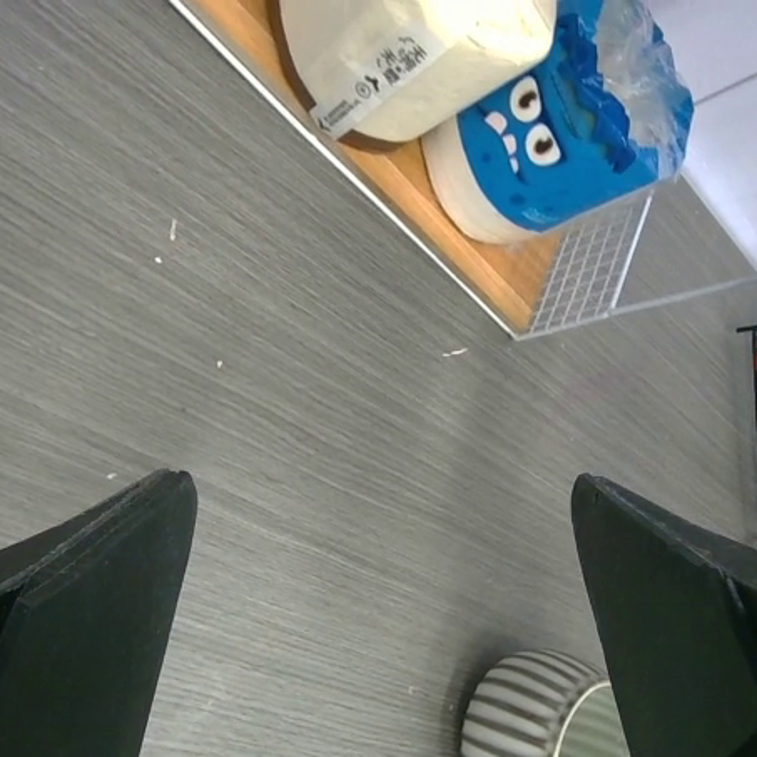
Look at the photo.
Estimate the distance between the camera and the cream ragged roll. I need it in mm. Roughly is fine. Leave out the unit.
302

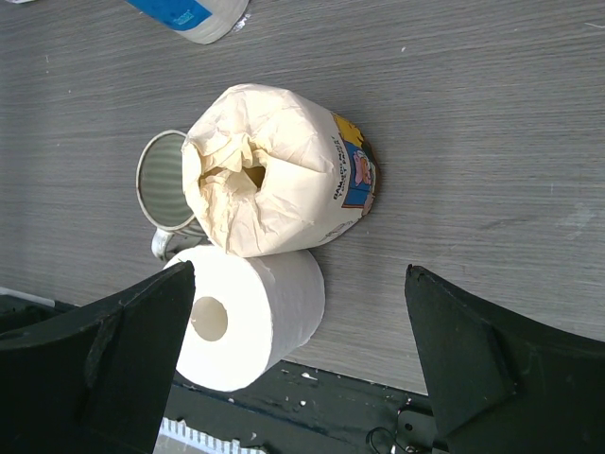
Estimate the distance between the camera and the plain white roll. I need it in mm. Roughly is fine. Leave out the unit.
257

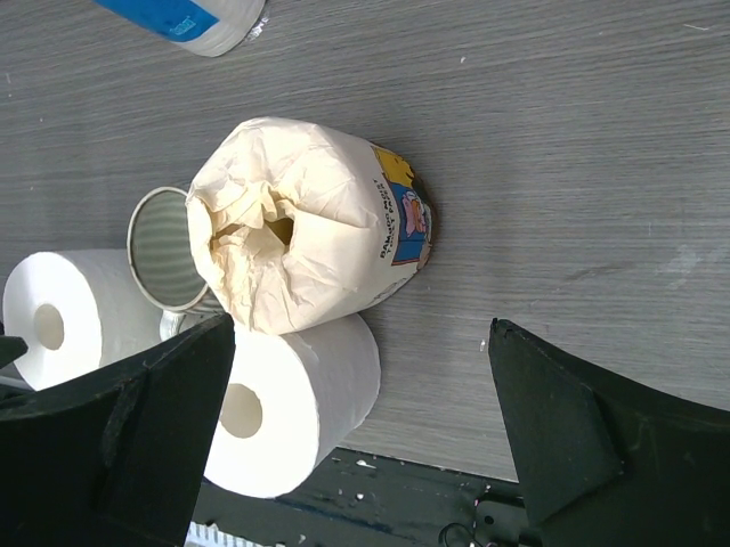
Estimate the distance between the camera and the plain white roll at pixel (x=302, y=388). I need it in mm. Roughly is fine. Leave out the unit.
250

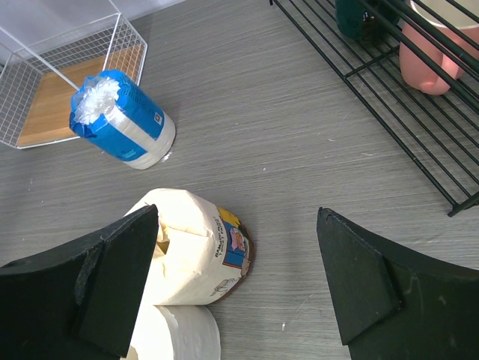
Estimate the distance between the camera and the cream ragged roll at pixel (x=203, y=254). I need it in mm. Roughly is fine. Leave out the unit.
266

